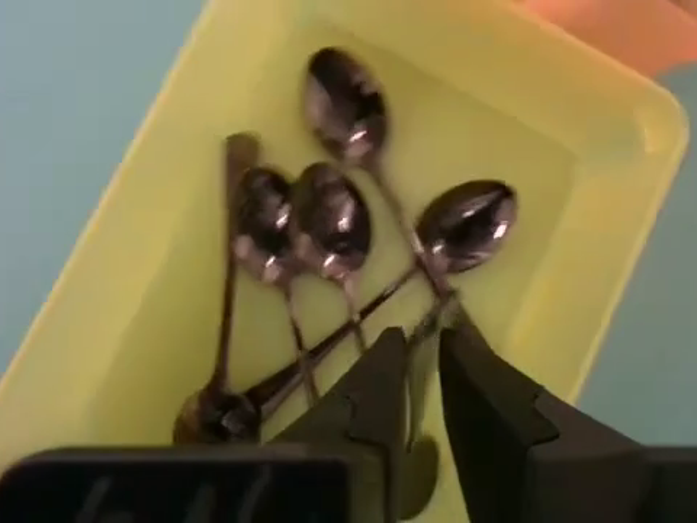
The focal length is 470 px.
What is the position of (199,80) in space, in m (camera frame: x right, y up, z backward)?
(-0.058, 0.071, -0.189)

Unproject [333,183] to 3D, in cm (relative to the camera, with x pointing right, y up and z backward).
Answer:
(-0.6, 3.5, -21.3)

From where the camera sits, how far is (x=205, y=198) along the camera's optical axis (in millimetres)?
228

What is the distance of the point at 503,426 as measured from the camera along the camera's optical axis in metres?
0.065

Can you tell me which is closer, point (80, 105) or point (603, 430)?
point (603, 430)

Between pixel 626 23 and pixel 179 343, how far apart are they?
25.5 centimetres

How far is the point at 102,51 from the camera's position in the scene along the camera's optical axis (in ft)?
0.769

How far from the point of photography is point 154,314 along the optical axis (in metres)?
0.225

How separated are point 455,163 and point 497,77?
45 millimetres

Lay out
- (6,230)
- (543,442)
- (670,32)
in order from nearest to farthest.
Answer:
(543,442), (670,32), (6,230)

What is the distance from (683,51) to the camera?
201 mm

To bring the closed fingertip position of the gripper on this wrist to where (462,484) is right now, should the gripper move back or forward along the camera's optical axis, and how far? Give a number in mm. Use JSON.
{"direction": "back", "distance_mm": 22}

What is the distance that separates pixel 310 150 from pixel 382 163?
0.120 feet

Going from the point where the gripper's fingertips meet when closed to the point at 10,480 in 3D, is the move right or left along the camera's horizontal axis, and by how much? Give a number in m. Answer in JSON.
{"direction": "left", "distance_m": 0.043}

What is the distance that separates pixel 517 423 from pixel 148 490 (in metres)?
0.046

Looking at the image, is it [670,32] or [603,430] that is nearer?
[603,430]

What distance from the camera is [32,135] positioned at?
0.230m

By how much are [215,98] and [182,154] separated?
0.096ft

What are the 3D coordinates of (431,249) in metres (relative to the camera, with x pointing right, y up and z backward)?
(0.041, 0.006, -0.228)

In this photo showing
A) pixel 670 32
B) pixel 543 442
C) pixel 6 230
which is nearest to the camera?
pixel 543 442

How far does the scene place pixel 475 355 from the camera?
0.286 ft

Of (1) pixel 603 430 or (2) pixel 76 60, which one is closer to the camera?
(1) pixel 603 430

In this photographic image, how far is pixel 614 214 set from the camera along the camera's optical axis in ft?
0.658

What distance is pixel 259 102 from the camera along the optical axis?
0.234 meters

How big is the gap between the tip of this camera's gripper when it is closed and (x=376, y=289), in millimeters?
125

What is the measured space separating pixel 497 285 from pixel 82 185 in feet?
0.684

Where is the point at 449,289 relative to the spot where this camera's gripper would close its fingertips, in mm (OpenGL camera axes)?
(33, 6, -127)
